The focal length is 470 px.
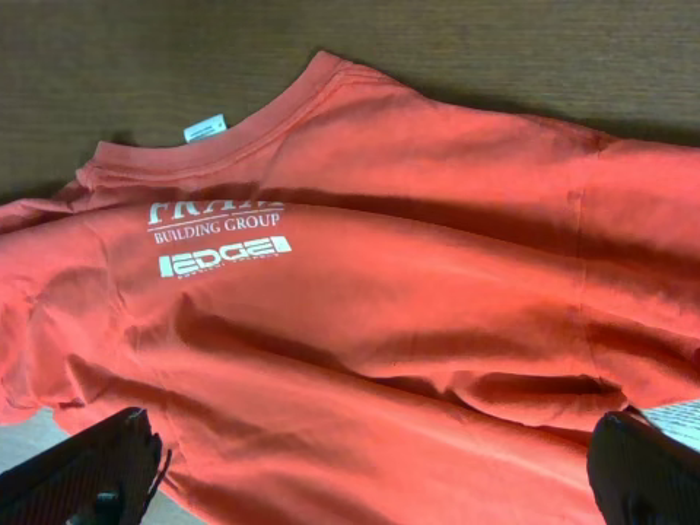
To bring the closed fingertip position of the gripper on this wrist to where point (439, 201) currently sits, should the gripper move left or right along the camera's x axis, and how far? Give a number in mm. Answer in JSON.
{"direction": "right", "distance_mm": 51}

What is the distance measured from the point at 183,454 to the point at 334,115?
0.29 metres

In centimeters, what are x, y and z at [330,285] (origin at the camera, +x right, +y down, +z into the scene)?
(-1.3, 1.5, 32.2)

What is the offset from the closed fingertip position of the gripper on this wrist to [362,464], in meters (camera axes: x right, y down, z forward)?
(0.005, 0.112, 0.248)

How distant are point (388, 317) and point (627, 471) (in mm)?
235

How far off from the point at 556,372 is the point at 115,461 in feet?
0.87

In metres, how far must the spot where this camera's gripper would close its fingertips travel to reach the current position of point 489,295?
0.21

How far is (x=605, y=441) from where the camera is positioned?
0.09m

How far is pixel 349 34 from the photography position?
0.29 meters

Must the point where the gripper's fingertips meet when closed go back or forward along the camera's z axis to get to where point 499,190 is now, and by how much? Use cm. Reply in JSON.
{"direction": "forward", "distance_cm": 18.0}

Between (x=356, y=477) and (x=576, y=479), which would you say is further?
(x=356, y=477)

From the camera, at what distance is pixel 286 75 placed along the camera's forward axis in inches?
11.95

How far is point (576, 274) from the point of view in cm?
26.9

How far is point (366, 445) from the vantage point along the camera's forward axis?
339 millimetres

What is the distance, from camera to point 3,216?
1.281 feet

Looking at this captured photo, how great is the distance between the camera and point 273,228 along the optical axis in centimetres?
30.7

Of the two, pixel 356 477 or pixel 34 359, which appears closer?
pixel 356 477

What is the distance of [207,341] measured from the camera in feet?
1.16

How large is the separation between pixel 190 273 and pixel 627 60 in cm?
29.8

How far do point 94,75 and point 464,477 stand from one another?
1.273 feet

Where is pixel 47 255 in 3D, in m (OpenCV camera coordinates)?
(-0.242, -0.005, 0.388)

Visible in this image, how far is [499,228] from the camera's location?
27.9 centimetres

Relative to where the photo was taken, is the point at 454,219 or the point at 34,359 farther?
the point at 34,359

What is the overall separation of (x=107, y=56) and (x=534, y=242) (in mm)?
319

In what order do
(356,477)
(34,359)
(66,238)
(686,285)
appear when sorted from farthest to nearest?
1. (34,359)
2. (66,238)
3. (356,477)
4. (686,285)

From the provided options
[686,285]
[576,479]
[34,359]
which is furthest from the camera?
[34,359]

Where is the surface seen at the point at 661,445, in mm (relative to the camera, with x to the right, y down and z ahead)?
(50, 29, 73)
